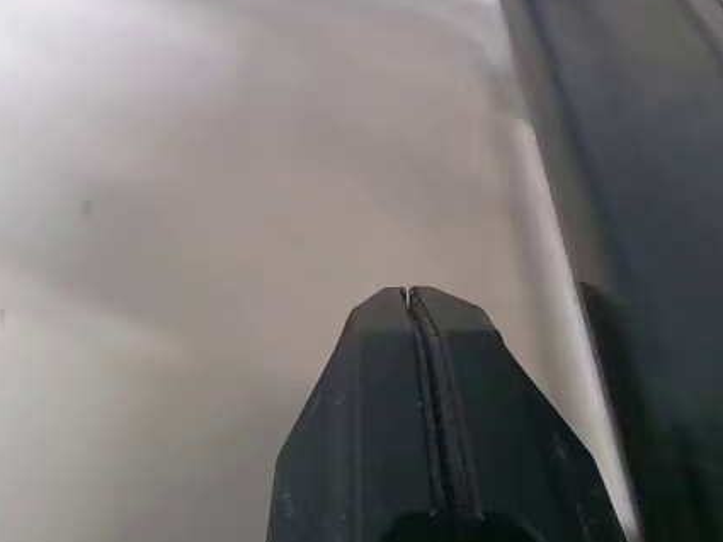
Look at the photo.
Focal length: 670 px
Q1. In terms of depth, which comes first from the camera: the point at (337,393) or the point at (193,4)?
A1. The point at (337,393)

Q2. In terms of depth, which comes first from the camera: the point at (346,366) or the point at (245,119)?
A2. The point at (346,366)

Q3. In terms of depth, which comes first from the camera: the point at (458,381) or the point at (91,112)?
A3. The point at (458,381)

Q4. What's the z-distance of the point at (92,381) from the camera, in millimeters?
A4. Around 95 millimetres

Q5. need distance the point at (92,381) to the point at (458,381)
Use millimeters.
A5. Around 55 millimetres

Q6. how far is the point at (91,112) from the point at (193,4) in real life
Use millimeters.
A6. Around 52 millimetres

